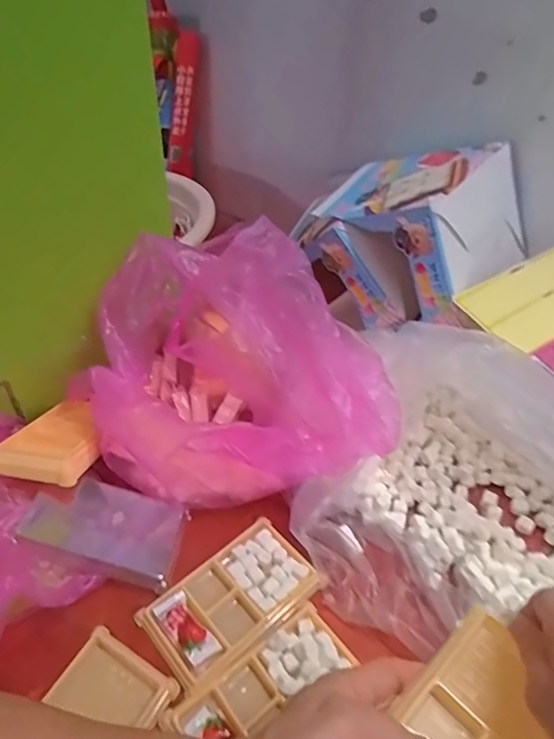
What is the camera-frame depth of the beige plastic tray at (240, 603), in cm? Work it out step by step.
Opposite edges: (160, 654), (296, 550)
True span parallel to the image plane ≈ 13.9 cm
Span in pixels = √((296 - 160)² + (654 - 550)²) = 171 px
Focal length ≈ 520 px
Distance from the camera = focal length × true span / span in pixels = 520 × 13.9 / 171 = 42.3 cm
